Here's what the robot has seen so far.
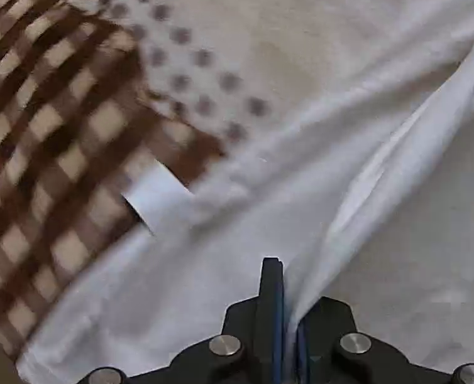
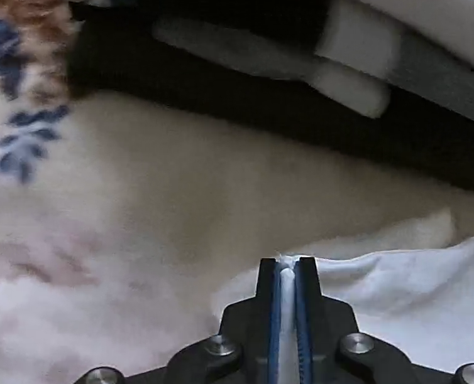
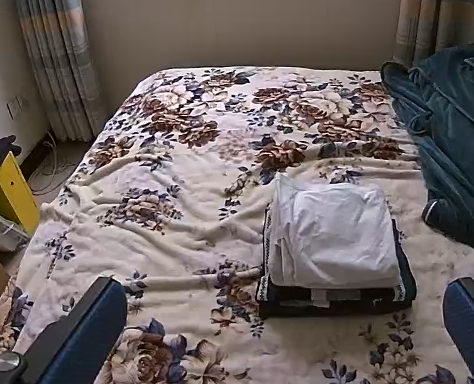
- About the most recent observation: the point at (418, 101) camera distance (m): 1.075
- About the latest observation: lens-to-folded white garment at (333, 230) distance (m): 0.675
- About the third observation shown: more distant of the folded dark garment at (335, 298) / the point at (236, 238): point at (236, 238)
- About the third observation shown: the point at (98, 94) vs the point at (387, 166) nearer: point at (387, 166)
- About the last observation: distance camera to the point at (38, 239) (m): 0.920
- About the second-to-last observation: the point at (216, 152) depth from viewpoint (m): 0.169
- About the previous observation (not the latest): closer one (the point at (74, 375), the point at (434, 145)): point at (74, 375)
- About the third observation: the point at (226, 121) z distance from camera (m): 1.208
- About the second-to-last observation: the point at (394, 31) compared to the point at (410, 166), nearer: point at (394, 31)
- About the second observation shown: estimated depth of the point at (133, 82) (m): 0.156
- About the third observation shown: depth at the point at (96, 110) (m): 1.889
